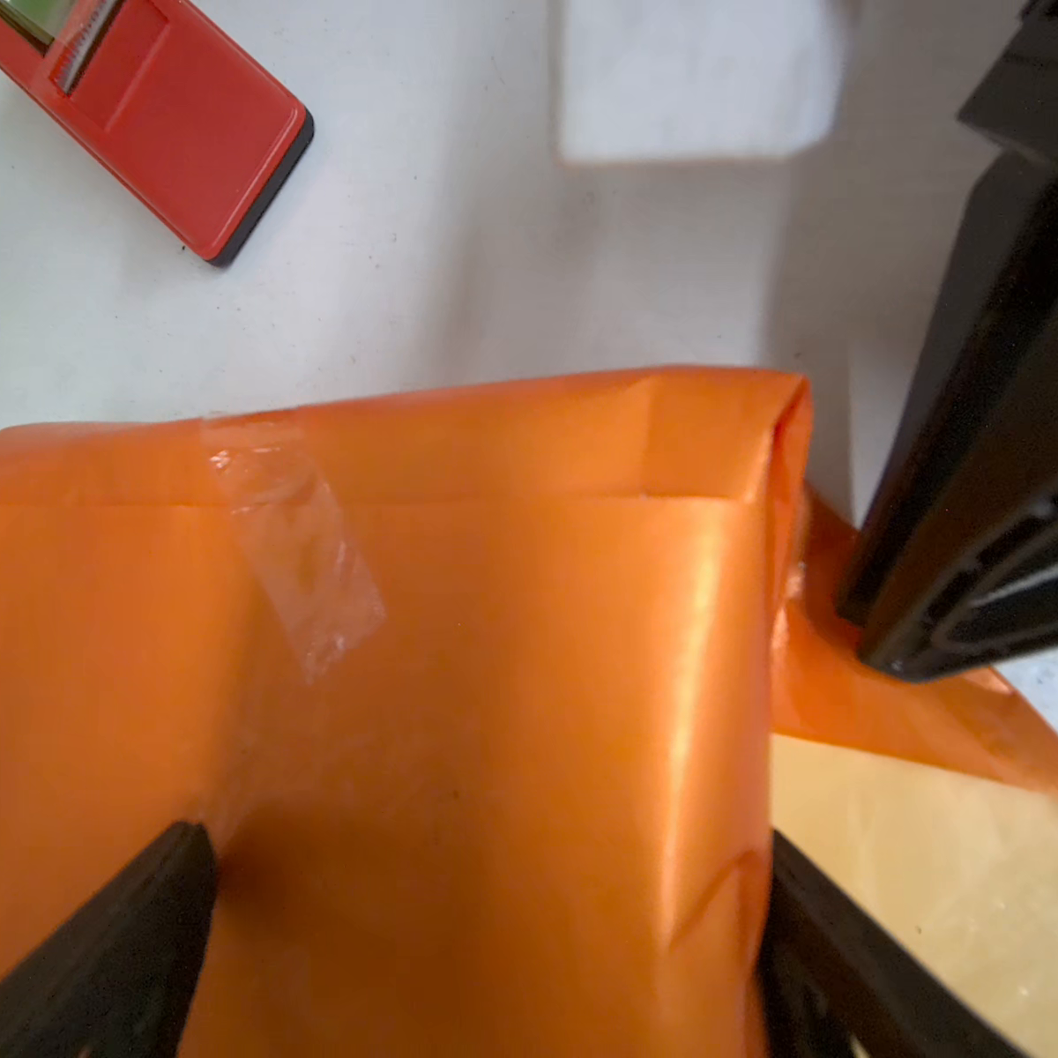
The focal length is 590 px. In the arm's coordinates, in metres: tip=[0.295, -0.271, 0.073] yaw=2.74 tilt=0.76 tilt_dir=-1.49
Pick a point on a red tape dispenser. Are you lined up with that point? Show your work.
Red tape dispenser: pixel (142, 78)
Spot straight below the gripper: (472, 869)
Offset right in the image ≈ -0.103 m
Offset up in the image ≈ 0.184 m
Image right, in the arm's axes = (cos(yaw), sin(yaw)) = (cos(2.74), sin(2.74)) = (-0.920, 0.391)
Image up, in the arm's axes = (-sin(yaw), cos(yaw)) = (-0.391, -0.920)
Move = offset right · image right + offset up · image up = -0.103 · (-0.920, 0.391) + 0.184 · (-0.391, -0.920) = (0.023, -0.210) m
Goal = tip + move = (0.295, -0.271) + (0.023, -0.210) = (0.318, -0.481) m
Length of the move = √(0.023² + (-0.210)²) = 0.211 m
Lined up (within 0.02 m)? 0.211 ≥ 0.02, so no
